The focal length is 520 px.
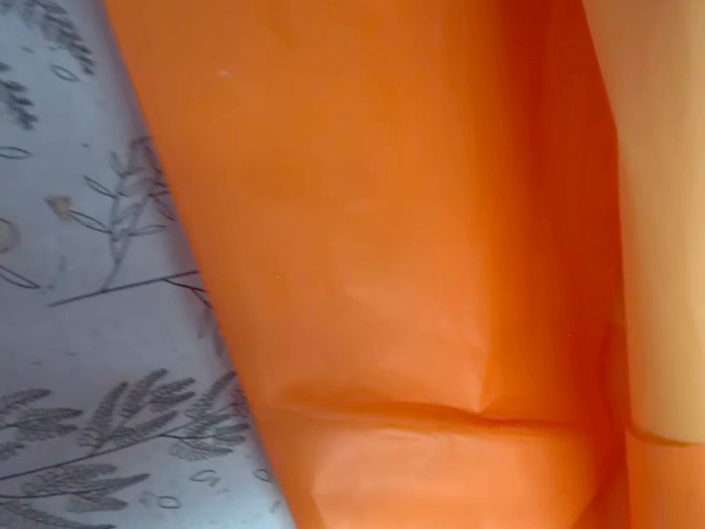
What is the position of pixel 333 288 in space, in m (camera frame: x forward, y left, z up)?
(0.151, 0.004, -0.007)

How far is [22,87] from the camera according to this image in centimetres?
14.9

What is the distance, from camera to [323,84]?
0.151 meters

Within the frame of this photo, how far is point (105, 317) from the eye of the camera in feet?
0.480

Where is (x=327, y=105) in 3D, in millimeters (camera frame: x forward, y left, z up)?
(151, 5, 39)

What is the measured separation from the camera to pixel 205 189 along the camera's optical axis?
0.465 feet

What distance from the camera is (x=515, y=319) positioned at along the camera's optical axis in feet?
0.536

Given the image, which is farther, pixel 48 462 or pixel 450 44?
pixel 450 44

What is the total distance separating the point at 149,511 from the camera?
0.466 feet

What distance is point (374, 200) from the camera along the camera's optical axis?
15.4 centimetres

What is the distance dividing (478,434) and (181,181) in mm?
109

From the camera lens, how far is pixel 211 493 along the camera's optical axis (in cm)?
14.8

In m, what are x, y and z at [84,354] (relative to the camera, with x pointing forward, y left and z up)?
(0.143, 0.066, -0.022)

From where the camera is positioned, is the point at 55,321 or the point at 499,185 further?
the point at 499,185

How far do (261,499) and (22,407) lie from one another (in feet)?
0.204

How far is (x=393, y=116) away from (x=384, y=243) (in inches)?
1.33

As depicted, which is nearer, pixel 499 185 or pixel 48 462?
pixel 48 462

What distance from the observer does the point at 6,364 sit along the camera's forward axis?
13.8 cm

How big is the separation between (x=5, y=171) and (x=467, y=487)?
0.484 feet

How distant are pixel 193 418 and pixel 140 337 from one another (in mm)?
24
